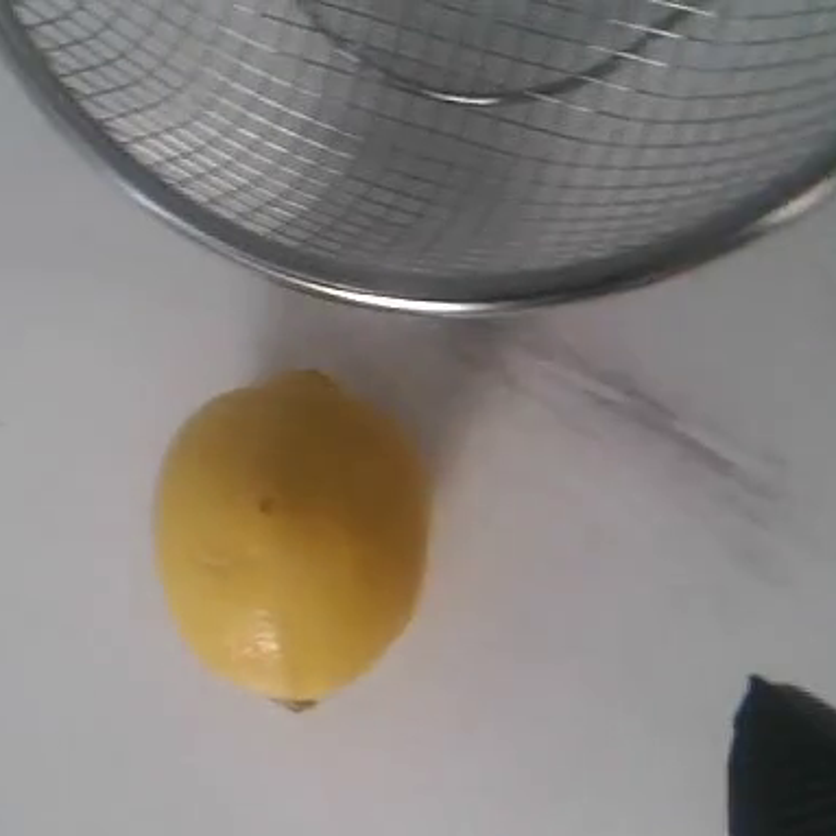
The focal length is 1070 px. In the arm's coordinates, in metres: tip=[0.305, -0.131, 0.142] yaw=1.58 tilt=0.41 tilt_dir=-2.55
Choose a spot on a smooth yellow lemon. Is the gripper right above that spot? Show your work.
Smooth yellow lemon: pixel (291, 542)
Spot straight below the gripper: (474, 604)
Offset right in the image ~ -0.028 m
Offset up in the image ~ 0.018 m
Image right, in the arm's axes = (cos(yaw), sin(yaw)) = (cos(1.58), sin(1.58)) = (-0.009, 1.000)
Image up, in the arm's axes = (-sin(yaw), cos(yaw)) = (-1.000, -0.009)
Move = offset right * image right + offset up * image up = -0.028 * (-0.009, 1.000) + 0.018 * (-1.000, -0.009) = (-0.018, -0.028) m
New position = tip + move = (0.305, -0.131) + (-0.018, -0.028) = (0.287, -0.159) m
Length of the move = sqrt((-0.018)**2 + (-0.028)**2) = 0.033 m
Lined up (within 0.02 m)? 0.033 >= 0.02, so no
